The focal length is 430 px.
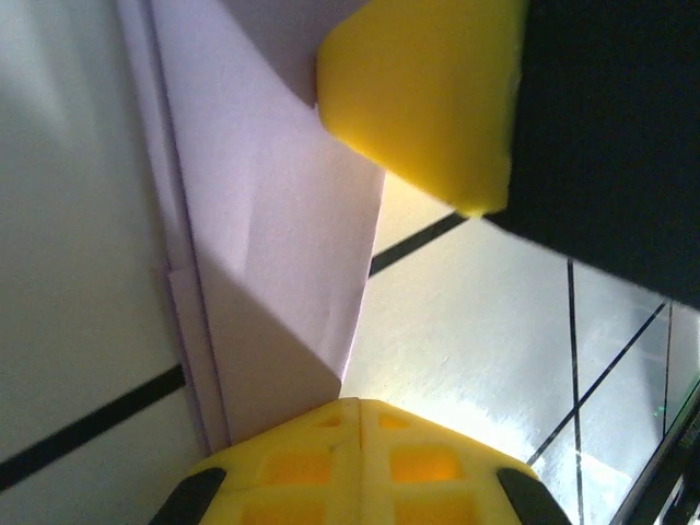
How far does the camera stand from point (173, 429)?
71mm

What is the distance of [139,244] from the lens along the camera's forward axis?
2.48 inches

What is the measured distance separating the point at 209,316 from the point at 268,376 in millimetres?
17

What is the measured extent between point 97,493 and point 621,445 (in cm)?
23.4

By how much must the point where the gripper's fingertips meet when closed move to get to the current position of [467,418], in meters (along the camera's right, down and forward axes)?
(0.033, 0.010, 0.030)

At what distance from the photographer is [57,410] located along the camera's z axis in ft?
0.198

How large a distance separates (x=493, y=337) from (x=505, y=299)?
0.012m

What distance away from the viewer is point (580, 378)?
16.7 centimetres

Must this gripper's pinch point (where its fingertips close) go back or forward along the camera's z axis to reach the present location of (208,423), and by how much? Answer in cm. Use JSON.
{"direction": "back", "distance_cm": 1.9}

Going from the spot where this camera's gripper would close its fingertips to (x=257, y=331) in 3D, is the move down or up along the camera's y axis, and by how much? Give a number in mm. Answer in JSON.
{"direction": "up", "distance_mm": 22}

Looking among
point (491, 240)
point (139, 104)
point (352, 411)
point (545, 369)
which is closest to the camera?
point (139, 104)

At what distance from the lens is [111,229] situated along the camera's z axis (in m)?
0.060

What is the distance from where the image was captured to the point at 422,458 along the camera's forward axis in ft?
0.237

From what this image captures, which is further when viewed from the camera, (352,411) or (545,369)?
(545,369)

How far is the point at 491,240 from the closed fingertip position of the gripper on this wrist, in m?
0.059

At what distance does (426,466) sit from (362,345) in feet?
0.094

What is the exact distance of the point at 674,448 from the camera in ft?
0.876

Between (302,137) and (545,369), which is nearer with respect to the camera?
(302,137)

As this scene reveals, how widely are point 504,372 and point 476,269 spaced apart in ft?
0.128

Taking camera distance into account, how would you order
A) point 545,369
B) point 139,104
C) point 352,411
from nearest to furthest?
point 139,104 < point 352,411 < point 545,369

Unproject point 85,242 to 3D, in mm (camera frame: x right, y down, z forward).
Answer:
(-36, -3, 59)

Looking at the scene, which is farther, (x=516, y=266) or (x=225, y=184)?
(x=516, y=266)

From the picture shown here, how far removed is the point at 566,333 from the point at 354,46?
130 millimetres

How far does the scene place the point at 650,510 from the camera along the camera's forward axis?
24.5 cm

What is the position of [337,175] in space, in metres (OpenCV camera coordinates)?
(-0.002, -0.017, 0.082)

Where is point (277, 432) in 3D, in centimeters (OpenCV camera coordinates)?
(-1.2, 3.0, 7.6)

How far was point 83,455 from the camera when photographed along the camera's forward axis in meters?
0.063
